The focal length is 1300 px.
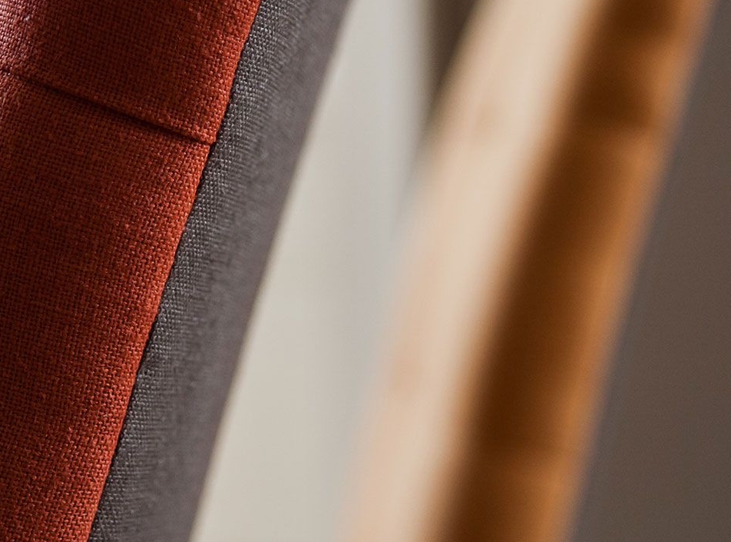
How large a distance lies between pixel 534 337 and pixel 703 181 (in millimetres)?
978

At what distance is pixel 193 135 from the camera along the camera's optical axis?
0.34 m

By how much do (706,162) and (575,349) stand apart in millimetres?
976

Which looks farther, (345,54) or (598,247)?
(345,54)

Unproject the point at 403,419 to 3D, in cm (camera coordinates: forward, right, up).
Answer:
(89, 3, -10)

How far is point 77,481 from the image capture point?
343mm

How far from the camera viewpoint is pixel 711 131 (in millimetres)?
1587

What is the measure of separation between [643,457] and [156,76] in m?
1.39

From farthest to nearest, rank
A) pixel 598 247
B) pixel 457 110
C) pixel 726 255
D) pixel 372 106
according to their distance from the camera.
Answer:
pixel 372 106 → pixel 726 255 → pixel 457 110 → pixel 598 247

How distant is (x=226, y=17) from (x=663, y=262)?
1340 millimetres

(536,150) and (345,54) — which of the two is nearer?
(536,150)

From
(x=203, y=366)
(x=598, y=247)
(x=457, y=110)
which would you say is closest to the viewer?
(x=203, y=366)

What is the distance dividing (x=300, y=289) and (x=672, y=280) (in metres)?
0.58

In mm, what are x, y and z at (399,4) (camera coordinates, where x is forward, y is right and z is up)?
(1835, 48, 379)

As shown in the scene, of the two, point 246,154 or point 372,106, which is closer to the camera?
point 246,154

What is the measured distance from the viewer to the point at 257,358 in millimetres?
1981

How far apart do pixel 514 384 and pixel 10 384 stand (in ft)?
1.29

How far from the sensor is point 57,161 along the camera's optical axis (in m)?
0.33

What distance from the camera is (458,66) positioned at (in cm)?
183

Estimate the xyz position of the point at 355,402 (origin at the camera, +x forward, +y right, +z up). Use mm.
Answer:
(1903, -14, -192)

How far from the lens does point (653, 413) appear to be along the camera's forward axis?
163 cm

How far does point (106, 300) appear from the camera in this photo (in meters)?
0.34

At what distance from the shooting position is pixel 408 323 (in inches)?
39.6
